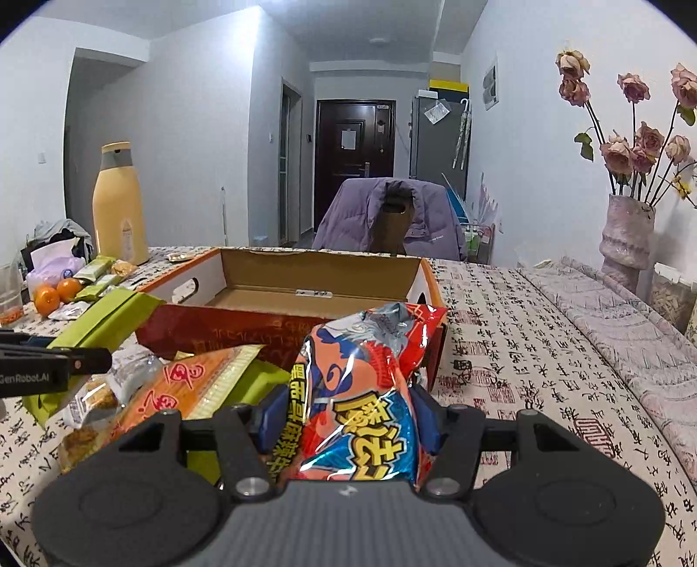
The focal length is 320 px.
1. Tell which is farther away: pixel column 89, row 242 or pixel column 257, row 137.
pixel column 257, row 137
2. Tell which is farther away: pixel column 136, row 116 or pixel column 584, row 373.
pixel column 136, row 116
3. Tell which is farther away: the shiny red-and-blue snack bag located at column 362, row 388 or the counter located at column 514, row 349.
counter
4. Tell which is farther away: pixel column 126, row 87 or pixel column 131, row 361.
pixel column 126, row 87
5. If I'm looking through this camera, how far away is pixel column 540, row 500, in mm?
45
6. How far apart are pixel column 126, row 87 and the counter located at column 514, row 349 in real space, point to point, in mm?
4066
